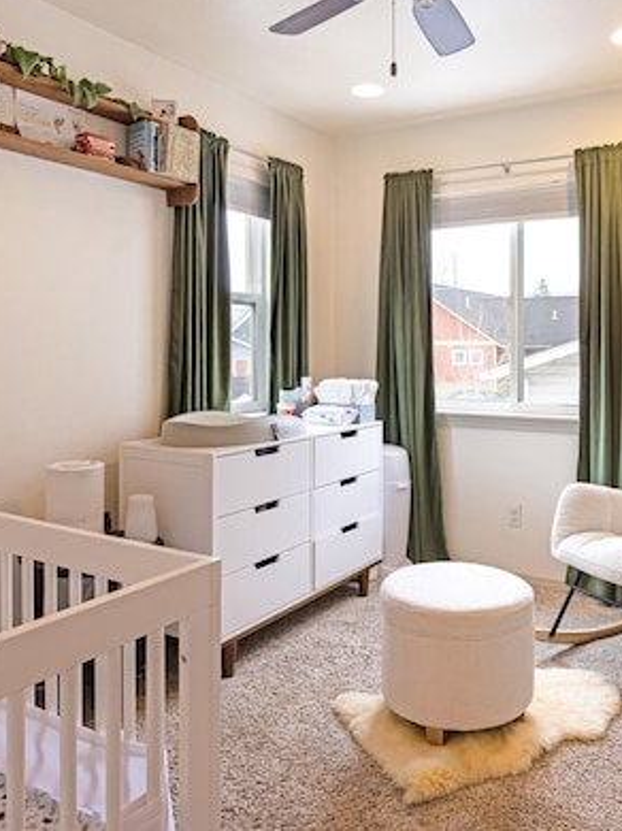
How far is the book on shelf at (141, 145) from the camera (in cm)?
268.6
